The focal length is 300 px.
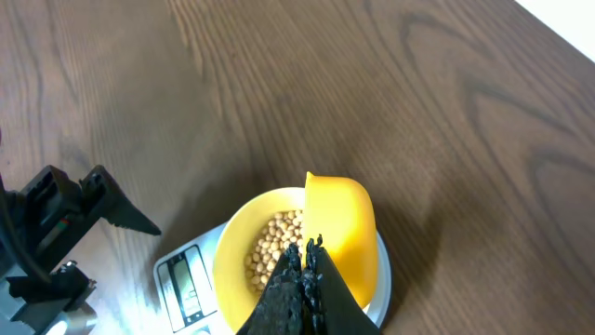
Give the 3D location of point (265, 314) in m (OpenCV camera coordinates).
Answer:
(-0.006, 0.030, 0.061)

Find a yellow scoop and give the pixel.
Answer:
[343, 221]

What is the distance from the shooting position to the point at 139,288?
329mm

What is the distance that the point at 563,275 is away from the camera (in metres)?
0.247

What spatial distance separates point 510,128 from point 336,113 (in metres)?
0.173

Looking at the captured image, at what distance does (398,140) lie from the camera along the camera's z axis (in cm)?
31.2

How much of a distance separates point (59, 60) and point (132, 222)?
401mm

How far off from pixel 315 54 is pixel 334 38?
0.101 ft

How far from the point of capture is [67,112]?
43.9 cm

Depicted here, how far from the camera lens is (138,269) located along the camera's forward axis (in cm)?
33.6

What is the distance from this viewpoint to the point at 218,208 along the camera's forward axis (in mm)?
336

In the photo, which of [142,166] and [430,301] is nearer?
[430,301]

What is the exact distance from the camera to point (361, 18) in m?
0.372

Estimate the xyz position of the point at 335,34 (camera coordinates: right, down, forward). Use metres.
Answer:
(0.050, -0.162, 0.372)

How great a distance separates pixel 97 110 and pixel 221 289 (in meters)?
0.346

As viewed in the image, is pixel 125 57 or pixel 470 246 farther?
pixel 125 57

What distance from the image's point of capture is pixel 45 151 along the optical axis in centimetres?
42.6
